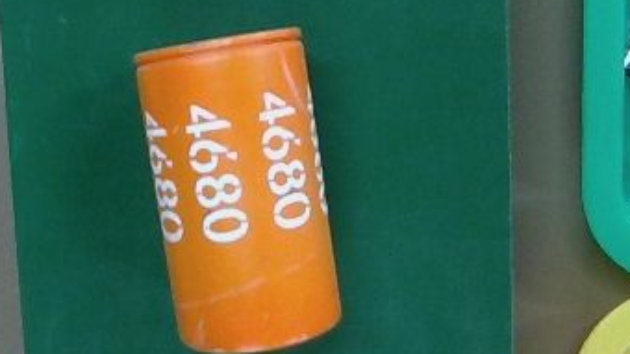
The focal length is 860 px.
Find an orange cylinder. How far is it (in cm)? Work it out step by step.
Location: (228, 101)
Endpoints: (216, 40), (264, 350)
Apparent span = √((264 − 216)² + (350 − 40)²) = 314 px
Real span ≈ 8.3 cm
Distance from the camera = focal length × real span / apparent span = 860 × 8.3 / 314 = 22.7 cm
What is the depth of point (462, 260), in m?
0.258
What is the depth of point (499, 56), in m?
0.251
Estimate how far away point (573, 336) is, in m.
0.338
